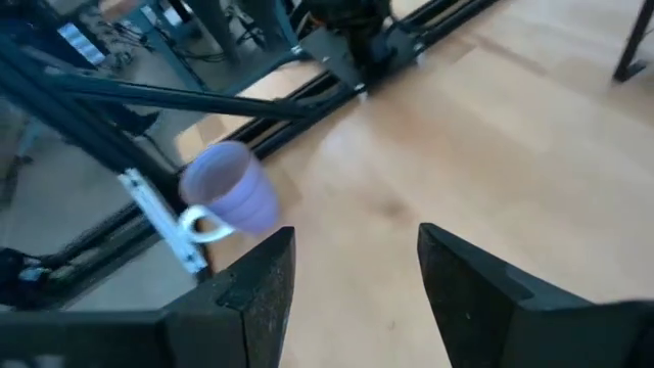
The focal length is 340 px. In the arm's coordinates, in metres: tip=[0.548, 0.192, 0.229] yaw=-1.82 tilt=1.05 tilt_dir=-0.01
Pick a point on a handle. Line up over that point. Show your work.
Handle: pixel (196, 213)
Where the gripper would land: (445, 359)
Offset right in the image ≈ -0.217 m
Offset up in the image ≈ 0.141 m
Image right, in the arm's axes = (cos(yaw), sin(yaw)) = (cos(-1.82), sin(-1.82)) = (-0.247, -0.969)
Image up, in the arm's axes = (-sin(yaw), cos(yaw)) = (0.969, -0.247)
Move = offset right × image right + offset up × image up = -0.217 × (-0.247, -0.969) + 0.141 × (0.969, -0.247) = (0.190, 0.175) m
Target = tip + move = (0.548, 0.192) + (0.190, 0.175) = (0.738, 0.367) m
Distance to move = √(0.190² + 0.175²) = 0.258 m
Already lined up (within 0.02 m)? 0.258 ≥ 0.02, so no
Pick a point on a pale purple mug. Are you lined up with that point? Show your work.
Pale purple mug: pixel (226, 185)
Where the gripper would land: (445, 359)
Offset right in the image ≈ -0.182 m
Offset up in the image ≈ 0.165 m
Image right, in the arm's axes = (cos(yaw), sin(yaw)) = (cos(-1.82), sin(-1.82)) = (-0.247, -0.969)
Image up, in the arm's axes = (-sin(yaw), cos(yaw)) = (0.969, -0.247)
Move = offset right × image right + offset up × image up = -0.182 × (-0.247, -0.969) + 0.165 × (0.969, -0.247) = (0.205, 0.136) m
Target = tip + move = (0.548, 0.192) + (0.205, 0.136) = (0.753, 0.328) m
Distance to move = √(0.205² + 0.136²) = 0.246 m
Lined up (within 0.02 m)? 0.246 ≥ 0.02, so no
